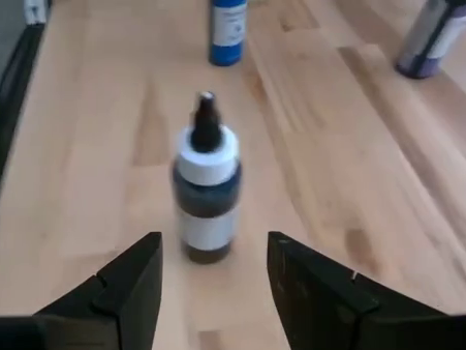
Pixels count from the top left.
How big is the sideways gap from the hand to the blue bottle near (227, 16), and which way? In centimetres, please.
2.5 centimetres right, more or less.

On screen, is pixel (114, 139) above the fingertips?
Yes.

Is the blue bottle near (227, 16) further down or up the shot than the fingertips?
The blue bottle near (227, 16) is further up in the shot.

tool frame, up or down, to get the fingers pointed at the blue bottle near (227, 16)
The gripper should go up.

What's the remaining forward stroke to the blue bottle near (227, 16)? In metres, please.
0.232 metres along the approach axis.

